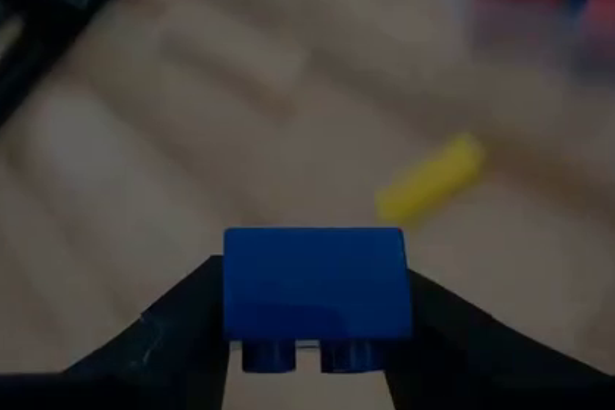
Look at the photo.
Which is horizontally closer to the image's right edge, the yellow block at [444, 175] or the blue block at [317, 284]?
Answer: the yellow block
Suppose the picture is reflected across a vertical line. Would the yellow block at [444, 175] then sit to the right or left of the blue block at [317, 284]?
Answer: left
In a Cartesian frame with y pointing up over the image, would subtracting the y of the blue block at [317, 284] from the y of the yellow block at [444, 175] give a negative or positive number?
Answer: positive
